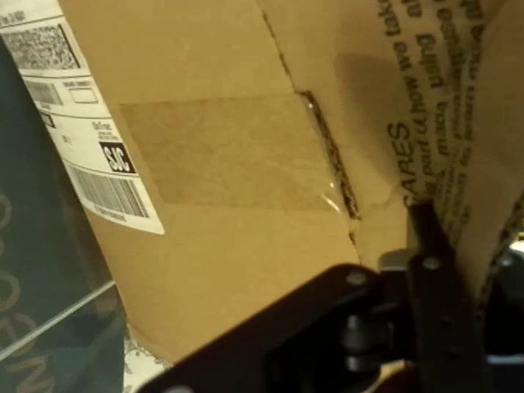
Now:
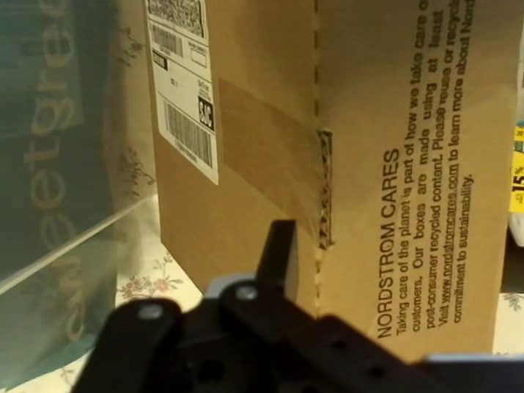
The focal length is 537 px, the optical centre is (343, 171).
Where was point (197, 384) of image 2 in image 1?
on the gripper
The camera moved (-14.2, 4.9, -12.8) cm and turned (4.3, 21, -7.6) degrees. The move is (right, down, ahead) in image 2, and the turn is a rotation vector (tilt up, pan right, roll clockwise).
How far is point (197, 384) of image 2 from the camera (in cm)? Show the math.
Same point in image 1: it moves with the camera, so can't triangulate
Depth by eye ≈ 11.3 cm
